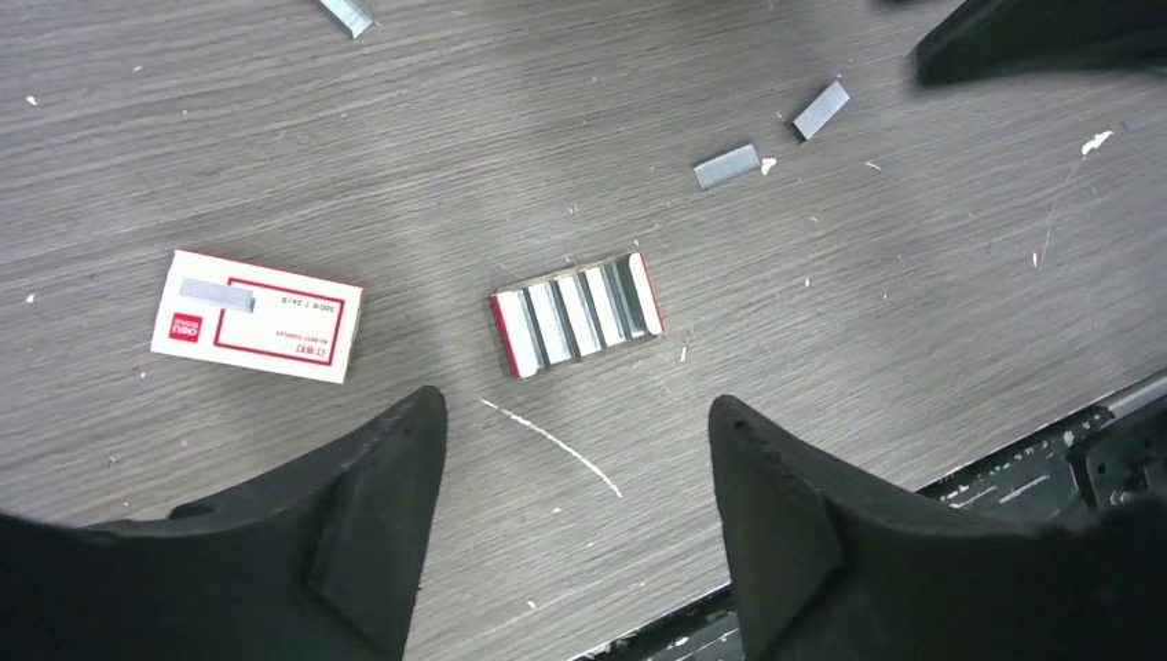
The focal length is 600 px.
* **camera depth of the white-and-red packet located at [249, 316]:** 22 centimetres.
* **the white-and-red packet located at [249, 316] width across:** 4 centimetres.
